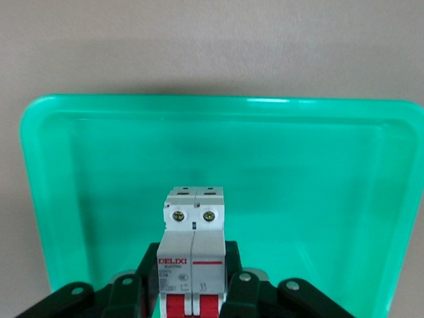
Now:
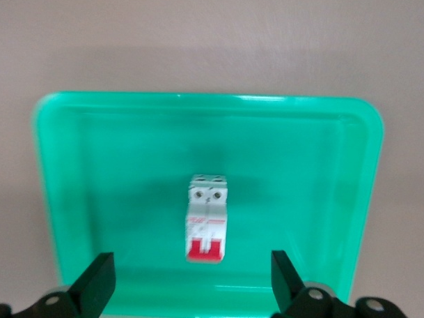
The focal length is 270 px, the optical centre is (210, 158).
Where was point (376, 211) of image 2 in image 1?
[416, 229]
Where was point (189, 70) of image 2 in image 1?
[203, 68]
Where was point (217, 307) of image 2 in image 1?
out of view
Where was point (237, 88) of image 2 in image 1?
[261, 89]
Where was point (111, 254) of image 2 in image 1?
on the gripper
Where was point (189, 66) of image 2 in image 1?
[203, 63]
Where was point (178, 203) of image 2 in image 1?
hidden
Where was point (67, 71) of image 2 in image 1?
[59, 69]
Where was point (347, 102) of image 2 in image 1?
[395, 106]
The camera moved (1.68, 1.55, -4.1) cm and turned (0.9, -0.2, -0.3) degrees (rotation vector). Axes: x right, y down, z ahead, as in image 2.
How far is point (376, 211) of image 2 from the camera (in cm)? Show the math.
In image 1: (416, 229)
Lens distortion: small
With the camera's turn undone = (416, 229) rotated by (-0.9, 0.2, 0.3) degrees = (418, 235)
Disparity in x = 418 - 376 = 42 px
Pixels from centre = 418 - 210 = 208 px
Depth = (focal length * move right - pixels from centre * move ahead) / disparity = (270 * 1.68 - 208 * (-4.1)) / 42 = (453.6 - (-852.8)) / 42 = 1306.4 / 42 = 31.1 cm
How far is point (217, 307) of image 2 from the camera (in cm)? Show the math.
In image 1: out of view, so can't triangulate
Estimated depth ~ 32.6 cm
